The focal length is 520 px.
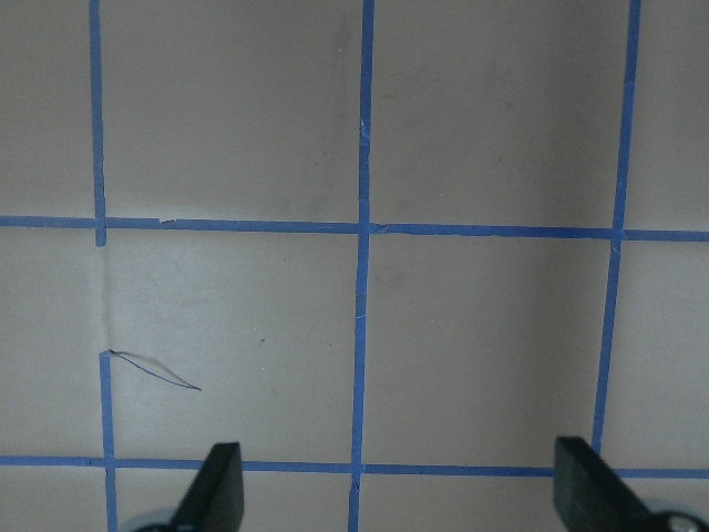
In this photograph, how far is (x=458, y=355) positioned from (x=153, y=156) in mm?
341

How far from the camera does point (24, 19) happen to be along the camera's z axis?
0.455 meters

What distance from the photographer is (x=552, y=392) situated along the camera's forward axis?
50.6cm

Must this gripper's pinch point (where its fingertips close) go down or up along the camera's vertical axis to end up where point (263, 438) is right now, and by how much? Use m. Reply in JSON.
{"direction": "down", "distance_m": 0.113}

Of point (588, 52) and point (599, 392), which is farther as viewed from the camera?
point (599, 392)

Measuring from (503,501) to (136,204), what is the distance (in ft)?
1.517

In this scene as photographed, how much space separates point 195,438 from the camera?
511 millimetres

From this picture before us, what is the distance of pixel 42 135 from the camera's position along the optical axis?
0.469 metres

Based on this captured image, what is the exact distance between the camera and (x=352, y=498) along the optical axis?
52.0 cm

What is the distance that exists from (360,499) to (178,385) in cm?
21.5

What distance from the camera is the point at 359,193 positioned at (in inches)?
18.81

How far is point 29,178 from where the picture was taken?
0.474 meters

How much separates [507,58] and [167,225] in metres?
0.346

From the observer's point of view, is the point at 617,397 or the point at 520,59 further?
the point at 617,397

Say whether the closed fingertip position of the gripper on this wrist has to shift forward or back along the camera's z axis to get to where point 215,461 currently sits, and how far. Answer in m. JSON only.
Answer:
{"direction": "back", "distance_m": 0.028}

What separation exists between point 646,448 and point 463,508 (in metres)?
0.193

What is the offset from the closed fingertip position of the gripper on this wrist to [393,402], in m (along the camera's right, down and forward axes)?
(0.025, 0.077, 0.346)

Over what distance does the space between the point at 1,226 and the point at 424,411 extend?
1.442ft

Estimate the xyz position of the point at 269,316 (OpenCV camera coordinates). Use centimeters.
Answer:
(-8.3, 4.8, 49.4)

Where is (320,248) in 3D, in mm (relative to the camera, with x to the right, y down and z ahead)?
(-34, -16, 485)

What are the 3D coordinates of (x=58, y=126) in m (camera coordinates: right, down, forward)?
(-0.272, -0.127, 0.468)

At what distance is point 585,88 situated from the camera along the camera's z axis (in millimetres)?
465

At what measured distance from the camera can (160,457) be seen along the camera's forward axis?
0.513 m

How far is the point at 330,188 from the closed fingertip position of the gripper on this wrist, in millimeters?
344
